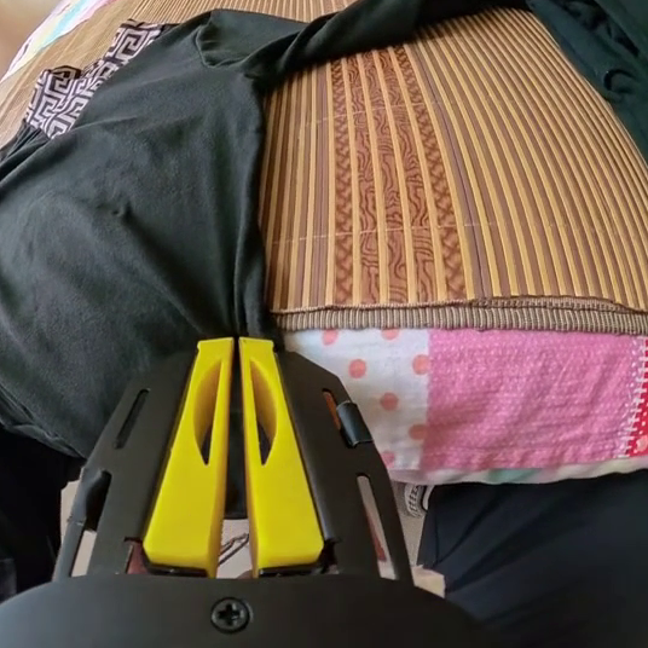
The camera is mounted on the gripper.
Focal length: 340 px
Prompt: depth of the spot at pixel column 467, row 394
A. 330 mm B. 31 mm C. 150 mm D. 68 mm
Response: C. 150 mm

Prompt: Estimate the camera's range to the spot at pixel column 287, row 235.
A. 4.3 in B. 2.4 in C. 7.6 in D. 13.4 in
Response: C. 7.6 in

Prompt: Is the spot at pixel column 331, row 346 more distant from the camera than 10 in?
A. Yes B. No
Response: B. No

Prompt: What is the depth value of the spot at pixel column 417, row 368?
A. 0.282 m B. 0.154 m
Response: B. 0.154 m

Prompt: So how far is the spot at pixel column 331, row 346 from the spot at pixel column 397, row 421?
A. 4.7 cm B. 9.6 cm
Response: A. 4.7 cm

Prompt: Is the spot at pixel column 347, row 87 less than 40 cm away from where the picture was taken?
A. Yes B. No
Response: A. Yes

